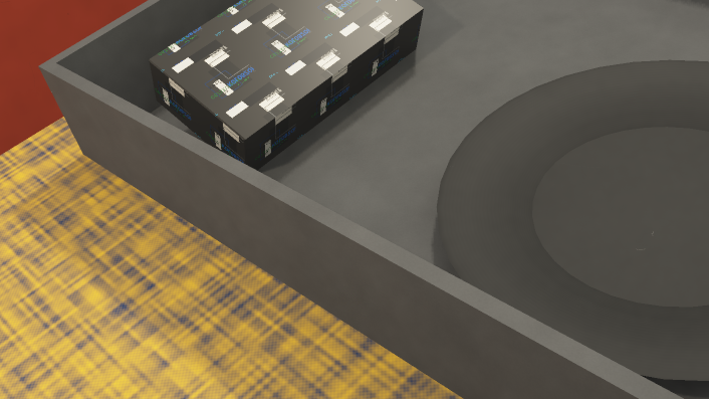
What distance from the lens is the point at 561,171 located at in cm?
48.6

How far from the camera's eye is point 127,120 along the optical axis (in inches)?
19.37

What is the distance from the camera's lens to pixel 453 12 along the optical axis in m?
0.65

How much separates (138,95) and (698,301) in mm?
398

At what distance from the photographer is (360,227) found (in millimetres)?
381

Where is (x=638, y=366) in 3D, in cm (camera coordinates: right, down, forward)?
(12.3, 7.2, 36.7)

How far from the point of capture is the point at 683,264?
1.375 feet

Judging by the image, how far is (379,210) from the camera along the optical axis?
49.5 cm

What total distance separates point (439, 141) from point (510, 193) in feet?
0.25

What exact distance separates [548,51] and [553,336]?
31.2 cm

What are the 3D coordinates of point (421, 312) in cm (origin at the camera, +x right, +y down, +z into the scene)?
(2.9, 4.9, 37.0)

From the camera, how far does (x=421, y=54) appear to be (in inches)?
24.03

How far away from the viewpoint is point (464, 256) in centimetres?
43.5

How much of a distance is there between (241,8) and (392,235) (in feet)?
0.66

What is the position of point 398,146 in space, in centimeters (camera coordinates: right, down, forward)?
(2.8, -3.4, 53.7)

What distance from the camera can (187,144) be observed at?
0.46 metres
